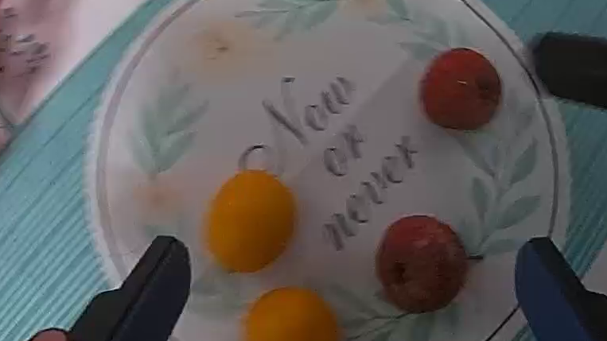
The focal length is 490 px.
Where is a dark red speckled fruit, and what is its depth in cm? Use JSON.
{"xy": [461, 87], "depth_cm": 17.6}
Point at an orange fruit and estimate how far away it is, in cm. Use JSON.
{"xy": [289, 327], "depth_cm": 14.5}
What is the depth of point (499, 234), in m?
0.18
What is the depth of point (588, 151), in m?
0.20
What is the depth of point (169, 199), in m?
0.18
